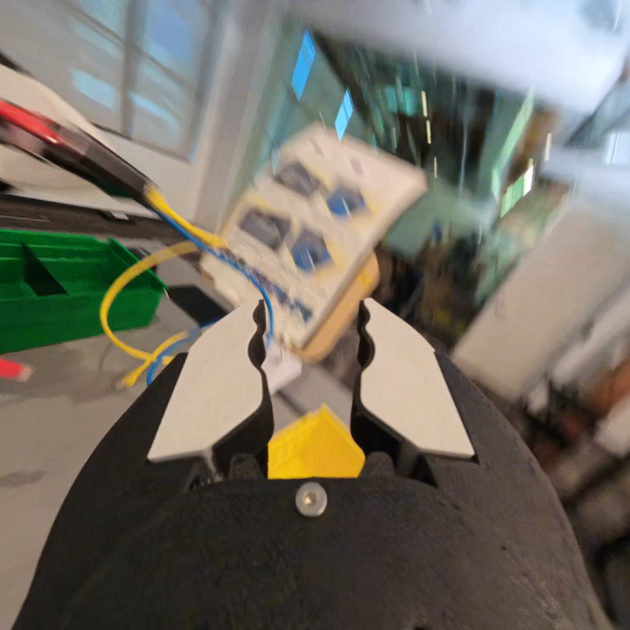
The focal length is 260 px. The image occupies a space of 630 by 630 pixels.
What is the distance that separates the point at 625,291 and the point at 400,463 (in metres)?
4.327

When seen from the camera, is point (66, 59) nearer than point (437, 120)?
Yes

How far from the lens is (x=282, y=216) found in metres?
0.530

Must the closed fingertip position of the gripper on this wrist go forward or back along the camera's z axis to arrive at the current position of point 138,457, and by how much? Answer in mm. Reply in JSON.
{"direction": "back", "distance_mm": 84}

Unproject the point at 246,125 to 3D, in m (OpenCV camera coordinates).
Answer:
(-0.767, -2.134, 2.977)

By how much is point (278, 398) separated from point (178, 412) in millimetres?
507

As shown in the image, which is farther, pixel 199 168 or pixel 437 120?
pixel 437 120

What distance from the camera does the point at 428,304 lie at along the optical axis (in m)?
4.016

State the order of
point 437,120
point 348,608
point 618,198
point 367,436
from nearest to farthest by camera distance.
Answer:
point 348,608 → point 367,436 → point 618,198 → point 437,120

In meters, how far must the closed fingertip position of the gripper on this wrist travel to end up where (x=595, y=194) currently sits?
4.292

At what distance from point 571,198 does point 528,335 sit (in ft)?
5.363

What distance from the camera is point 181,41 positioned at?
2.516m

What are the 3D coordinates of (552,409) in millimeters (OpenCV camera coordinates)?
(1940, 771, 2159)

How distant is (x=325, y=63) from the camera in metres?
4.017

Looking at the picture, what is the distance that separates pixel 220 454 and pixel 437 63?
3.218 m

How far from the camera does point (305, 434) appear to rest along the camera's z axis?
420 mm

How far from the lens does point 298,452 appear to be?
17.30 inches

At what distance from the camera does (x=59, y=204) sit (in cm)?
244.2

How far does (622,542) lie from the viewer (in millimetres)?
1563

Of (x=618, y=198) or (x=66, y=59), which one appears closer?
(x=66, y=59)

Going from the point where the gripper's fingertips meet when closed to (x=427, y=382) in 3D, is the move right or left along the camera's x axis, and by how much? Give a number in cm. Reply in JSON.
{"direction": "right", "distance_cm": 3.6}

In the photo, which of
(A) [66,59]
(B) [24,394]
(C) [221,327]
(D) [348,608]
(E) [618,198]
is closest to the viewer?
(D) [348,608]

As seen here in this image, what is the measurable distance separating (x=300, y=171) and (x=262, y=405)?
57.3cm

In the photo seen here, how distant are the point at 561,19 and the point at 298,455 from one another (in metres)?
3.188

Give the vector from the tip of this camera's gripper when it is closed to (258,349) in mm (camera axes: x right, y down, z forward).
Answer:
(-21, 20, -41)

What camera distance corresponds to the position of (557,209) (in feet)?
10.251

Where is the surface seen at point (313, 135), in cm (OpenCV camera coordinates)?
(-0.4, -40.4, 59.5)
